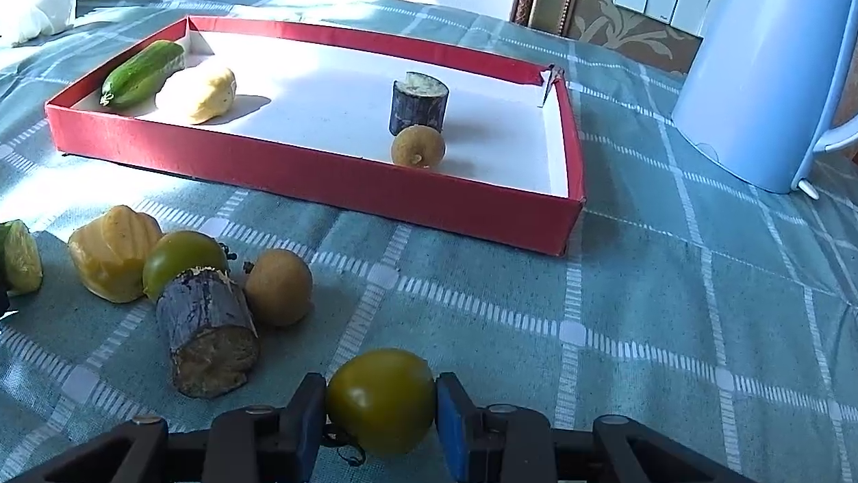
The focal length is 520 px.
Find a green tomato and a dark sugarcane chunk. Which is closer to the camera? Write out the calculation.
Green tomato: at (380, 399), depth ≈ 13.0 cm
Dark sugarcane chunk: at (209, 338), depth ≈ 16.3 cm
Comparison: 13.0 < 16.3
Closer to the camera: green tomato
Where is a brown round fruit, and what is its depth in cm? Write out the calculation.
Pixel: (278, 286)
Opposite edges: (276, 327), (279, 248)
Apparent size = √((279 - 276)² + (327 - 248)²) = 79 px
Physical size ≈ 3.1 cm
Distance = focal length · physical size / apparent size = 520 · 3.1 / 79 = 20.4 cm
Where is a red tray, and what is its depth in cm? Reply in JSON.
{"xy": [315, 177], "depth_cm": 25.1}
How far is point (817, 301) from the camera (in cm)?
25.5
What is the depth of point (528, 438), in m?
0.084
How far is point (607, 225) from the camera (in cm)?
28.5
